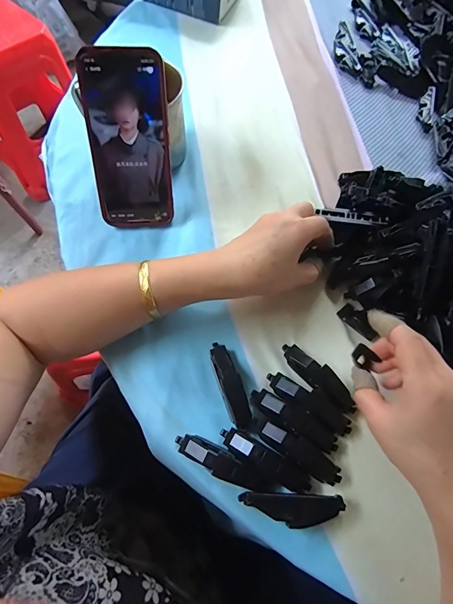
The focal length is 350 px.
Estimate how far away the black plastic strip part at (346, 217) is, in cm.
36.7
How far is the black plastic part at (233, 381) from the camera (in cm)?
31.4
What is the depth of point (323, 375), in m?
0.315
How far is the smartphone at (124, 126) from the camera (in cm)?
35.1
